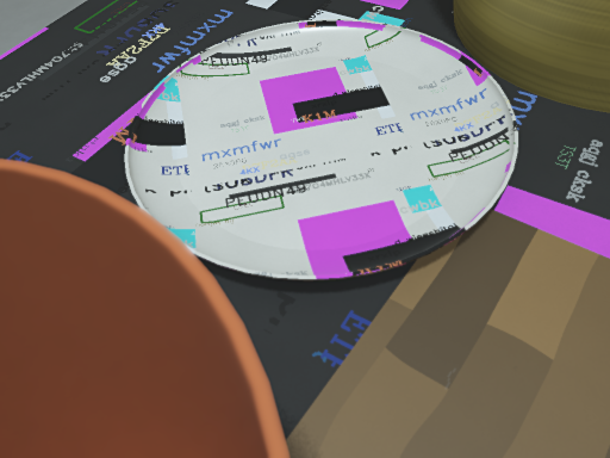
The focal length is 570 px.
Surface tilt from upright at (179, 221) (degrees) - 69°
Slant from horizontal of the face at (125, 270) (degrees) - 90°
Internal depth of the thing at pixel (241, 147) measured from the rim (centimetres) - 1 cm
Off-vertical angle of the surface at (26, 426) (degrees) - 5°
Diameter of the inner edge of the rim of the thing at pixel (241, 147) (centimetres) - 17 cm
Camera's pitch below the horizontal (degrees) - 50°
